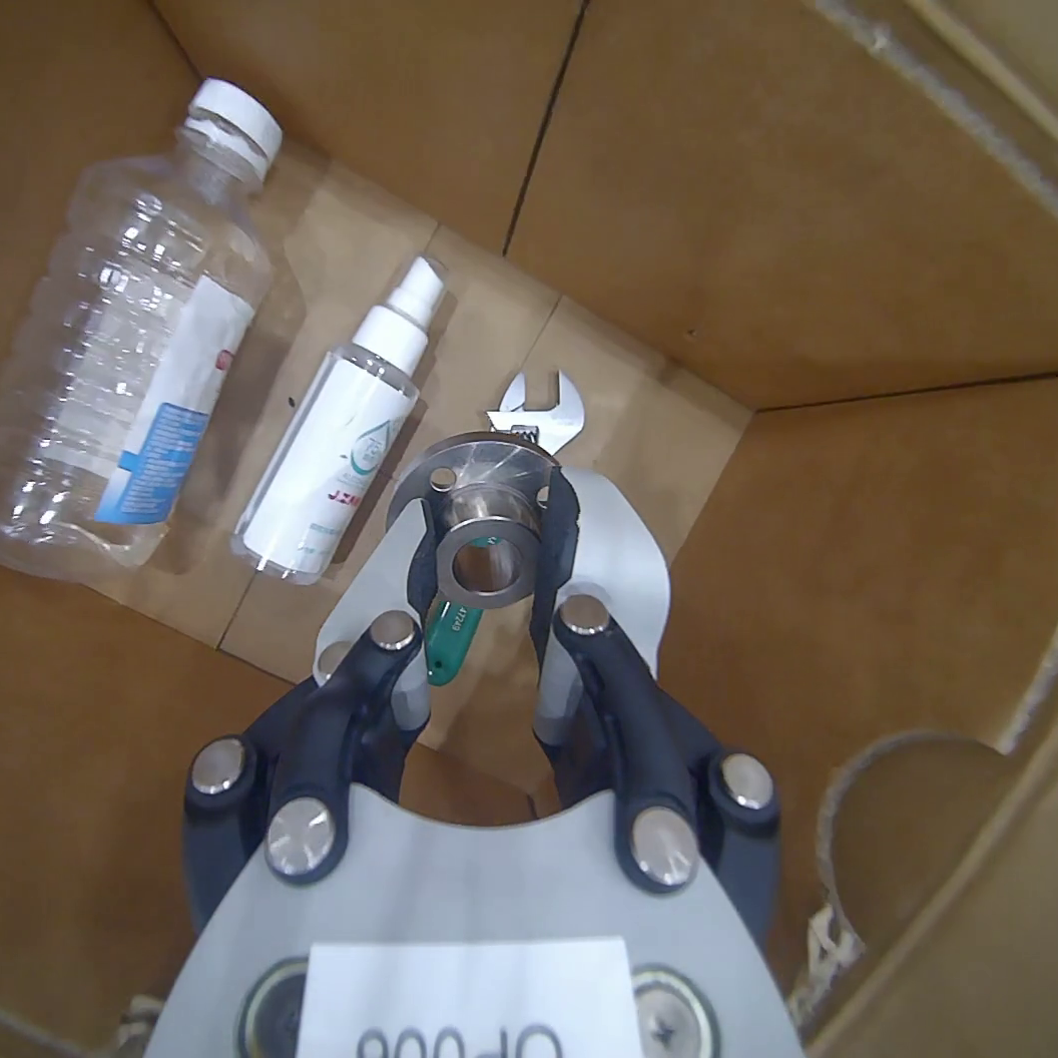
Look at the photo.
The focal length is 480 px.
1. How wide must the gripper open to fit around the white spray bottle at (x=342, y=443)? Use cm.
3.7 cm
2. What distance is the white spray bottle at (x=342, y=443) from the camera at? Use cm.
18.2 cm
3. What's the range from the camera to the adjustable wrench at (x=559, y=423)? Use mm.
214 mm
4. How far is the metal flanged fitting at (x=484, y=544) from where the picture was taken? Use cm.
12.5 cm
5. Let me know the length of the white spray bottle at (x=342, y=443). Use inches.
5.3 in
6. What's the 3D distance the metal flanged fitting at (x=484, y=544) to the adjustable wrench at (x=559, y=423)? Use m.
0.107 m
